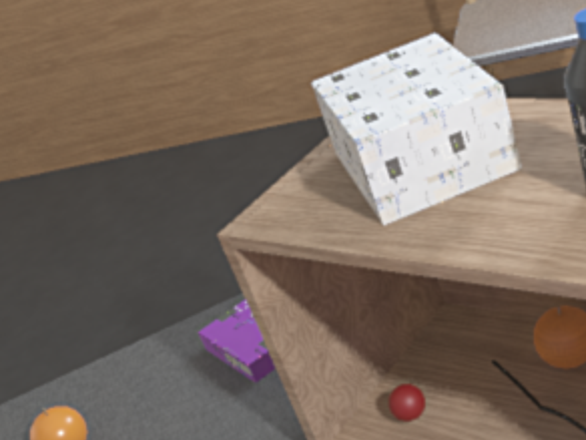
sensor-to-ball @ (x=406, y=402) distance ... 1012mm
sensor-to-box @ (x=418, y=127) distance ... 803mm
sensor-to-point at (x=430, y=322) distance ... 1169mm
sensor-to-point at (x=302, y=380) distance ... 1006mm
